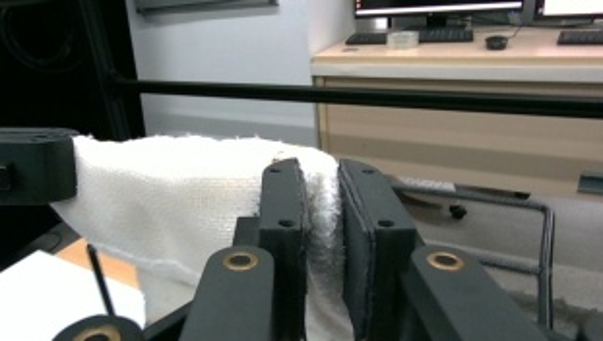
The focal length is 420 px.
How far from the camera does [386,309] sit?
79mm

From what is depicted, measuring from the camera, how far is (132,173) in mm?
139

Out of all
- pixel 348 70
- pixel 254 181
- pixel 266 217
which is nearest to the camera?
pixel 266 217

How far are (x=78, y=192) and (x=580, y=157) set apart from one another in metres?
1.38

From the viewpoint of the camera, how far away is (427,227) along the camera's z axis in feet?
5.79

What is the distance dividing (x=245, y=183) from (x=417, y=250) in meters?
0.05

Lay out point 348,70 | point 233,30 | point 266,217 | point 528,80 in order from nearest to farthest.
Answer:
point 266,217 → point 528,80 → point 348,70 → point 233,30

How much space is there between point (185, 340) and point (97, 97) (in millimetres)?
1661

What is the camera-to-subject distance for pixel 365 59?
135.5 centimetres

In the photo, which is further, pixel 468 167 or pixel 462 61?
pixel 468 167

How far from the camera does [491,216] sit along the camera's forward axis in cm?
181.1

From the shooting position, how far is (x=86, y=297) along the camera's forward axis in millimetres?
563

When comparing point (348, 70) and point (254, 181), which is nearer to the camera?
point (254, 181)

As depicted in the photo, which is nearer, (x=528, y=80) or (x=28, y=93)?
(x=528, y=80)

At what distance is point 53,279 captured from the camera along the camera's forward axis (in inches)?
23.71

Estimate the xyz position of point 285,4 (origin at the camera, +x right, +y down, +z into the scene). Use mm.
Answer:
(-53, -546, 1378)

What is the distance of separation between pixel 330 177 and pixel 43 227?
1940 mm

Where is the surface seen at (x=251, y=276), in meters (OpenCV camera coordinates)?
(-0.008, 0.016, 0.063)

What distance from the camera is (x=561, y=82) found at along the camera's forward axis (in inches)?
44.55

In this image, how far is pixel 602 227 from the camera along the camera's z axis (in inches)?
65.78

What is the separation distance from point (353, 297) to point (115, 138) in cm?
165.9

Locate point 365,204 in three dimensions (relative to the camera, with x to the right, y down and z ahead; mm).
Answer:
(13, 7, 85)

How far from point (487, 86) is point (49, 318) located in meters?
1.18
